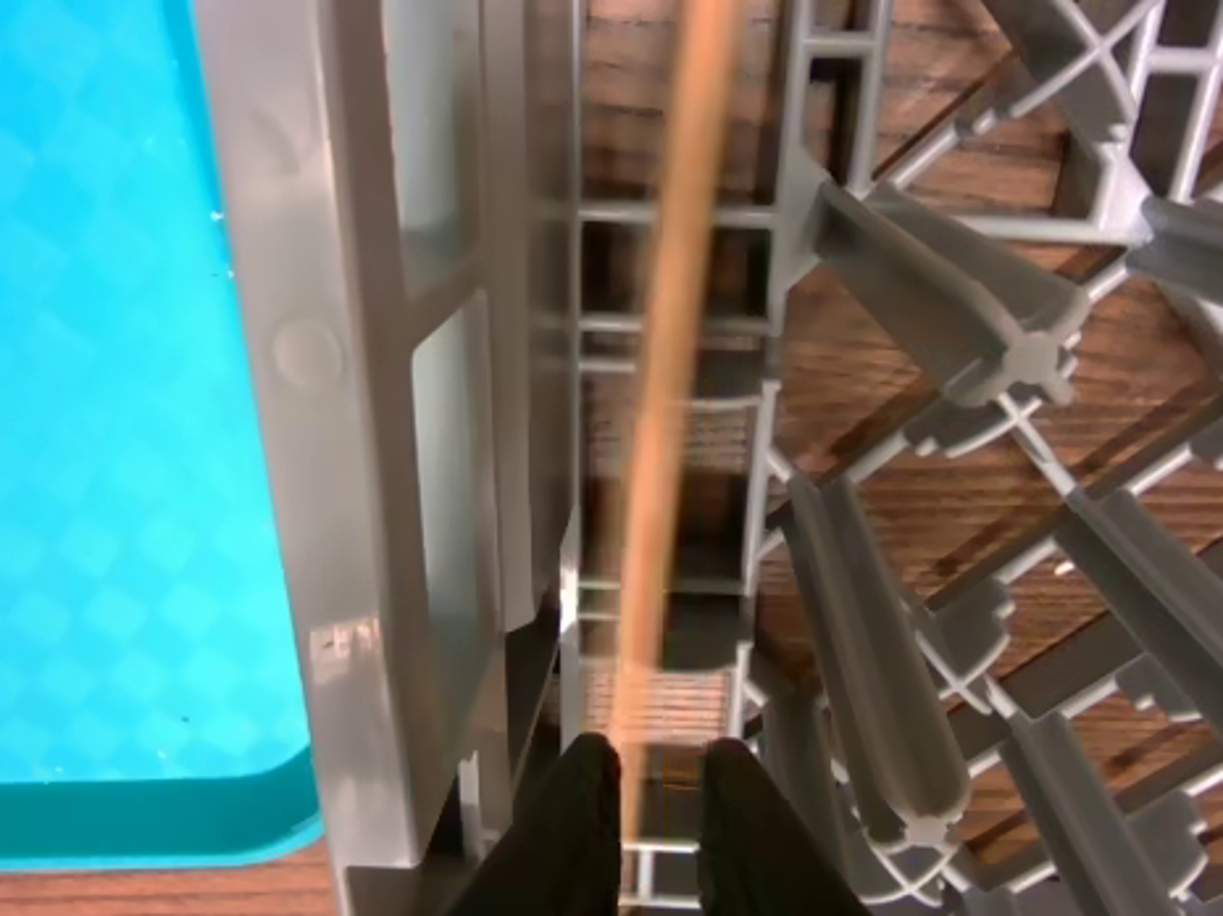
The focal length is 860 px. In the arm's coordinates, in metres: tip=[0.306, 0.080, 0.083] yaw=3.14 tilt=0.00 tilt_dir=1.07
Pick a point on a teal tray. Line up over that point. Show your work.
Teal tray: pixel (64, 680)
Spot straight below the gripper: (657, 491)
Offset right in the picture ≈ -0.142 m
Offset up in the picture ≈ -0.058 m
Picture right, in the arm's axes = (cos(yaw), sin(yaw)) = (cos(3.14), sin(3.14)) = (-1.000, 0.002)
Picture up, in the arm's axes = (-sin(yaw), cos(yaw)) = (-0.002, -1.000)
Move = offset right × picture right + offset up × picture up = -0.142 × (-1.000, 0.002) + (-0.058) × (-0.002, -1.000) = (0.142, 0.058) m
Target = tip + move = (0.306, 0.080) + (0.142, 0.058) = (0.448, 0.138) m
Length of the move = √(0.142² + 0.058²) = 0.153 m
Lined up before the move (within 0.02 m)? 0.153 ≥ 0.02, so no
